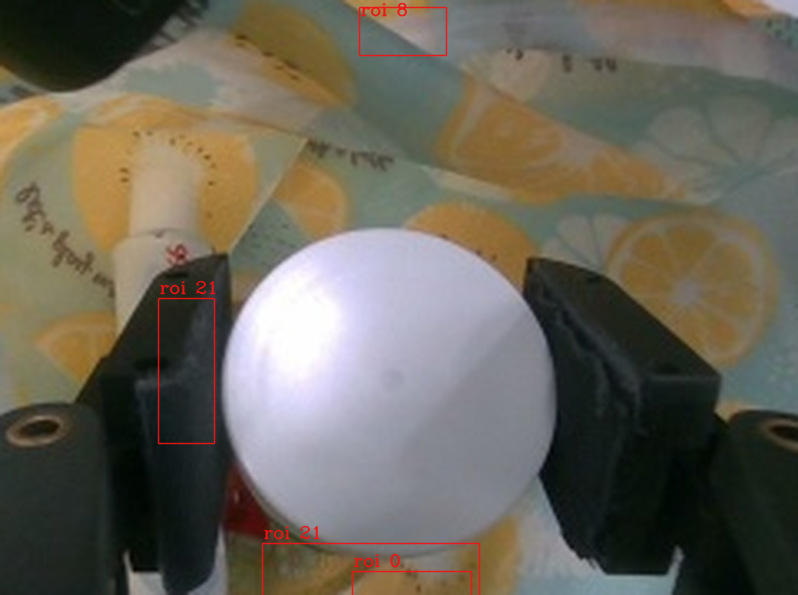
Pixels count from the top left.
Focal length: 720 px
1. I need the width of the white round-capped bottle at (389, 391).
To grasp the white round-capped bottle at (389, 391), the gripper must open about 38 millimeters.
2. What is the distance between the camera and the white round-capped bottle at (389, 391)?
Measured from the camera, the white round-capped bottle at (389, 391) is 76 millimeters away.
